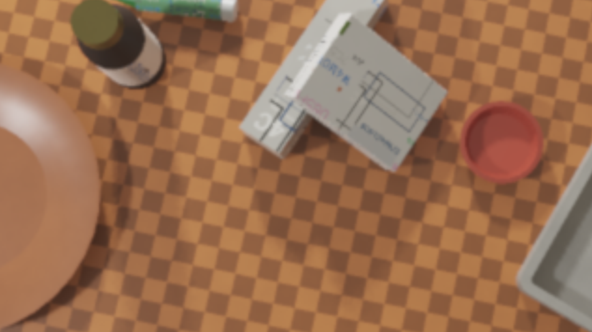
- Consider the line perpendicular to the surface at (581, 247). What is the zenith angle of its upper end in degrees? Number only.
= 0
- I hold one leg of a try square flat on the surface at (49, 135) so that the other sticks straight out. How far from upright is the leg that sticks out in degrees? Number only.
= 18
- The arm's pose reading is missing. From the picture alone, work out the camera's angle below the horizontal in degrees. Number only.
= 81
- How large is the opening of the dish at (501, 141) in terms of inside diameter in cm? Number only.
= 5.2
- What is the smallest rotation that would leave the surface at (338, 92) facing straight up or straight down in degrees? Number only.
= 28
